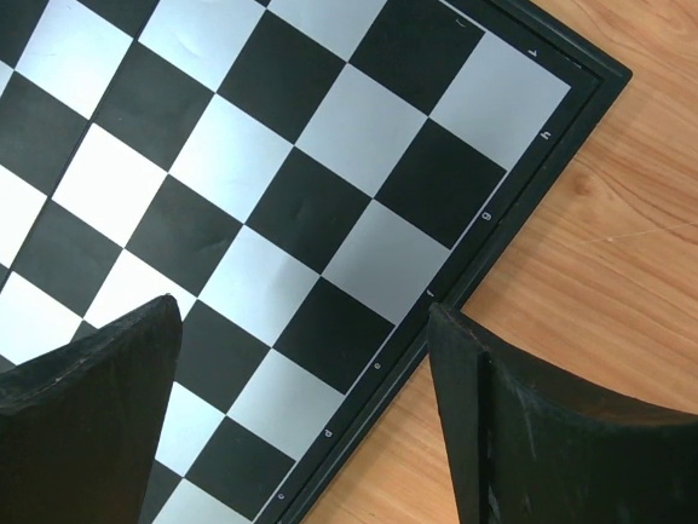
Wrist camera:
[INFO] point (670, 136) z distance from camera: 20.5 cm
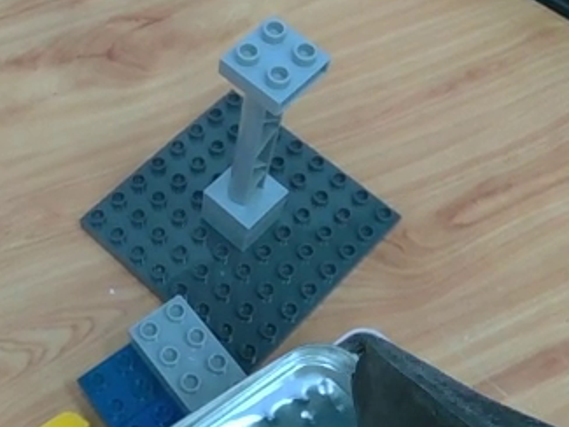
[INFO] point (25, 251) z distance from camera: 40.7 cm
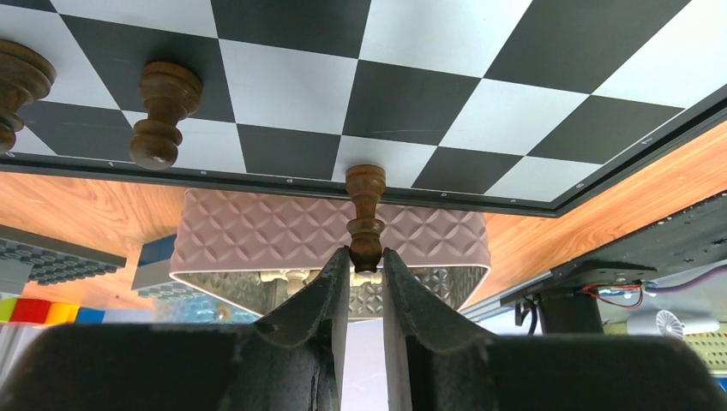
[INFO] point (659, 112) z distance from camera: 11.8 cm
